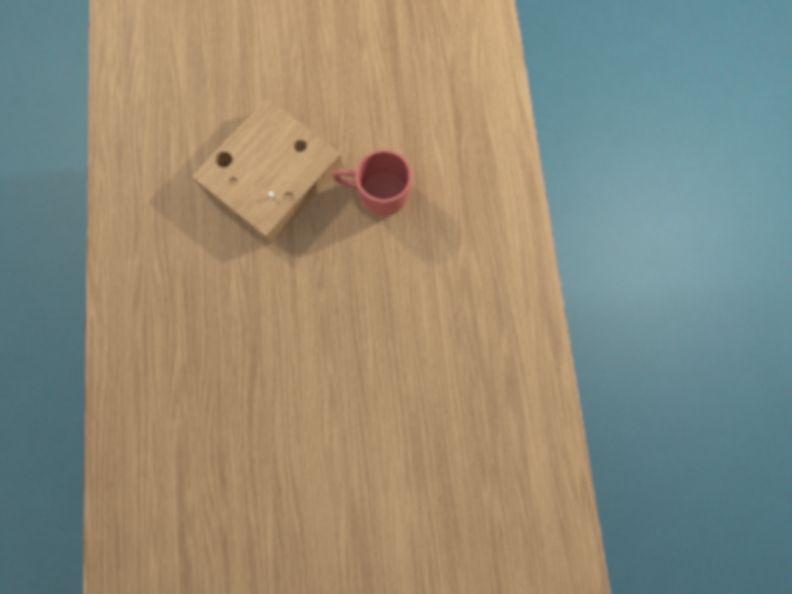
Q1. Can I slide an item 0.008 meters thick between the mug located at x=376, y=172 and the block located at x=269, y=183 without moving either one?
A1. yes

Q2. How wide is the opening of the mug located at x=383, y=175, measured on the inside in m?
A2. approximately 0.078 meters

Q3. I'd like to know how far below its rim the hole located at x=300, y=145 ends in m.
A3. approximately 0.019 meters

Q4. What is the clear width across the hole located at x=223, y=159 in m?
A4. approximately 0.028 meters

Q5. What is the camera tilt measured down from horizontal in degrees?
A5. approximately 77°

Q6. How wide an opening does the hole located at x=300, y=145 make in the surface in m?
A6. approximately 0.022 meters

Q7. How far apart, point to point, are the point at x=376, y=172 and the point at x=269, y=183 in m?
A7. approximately 0.173 meters

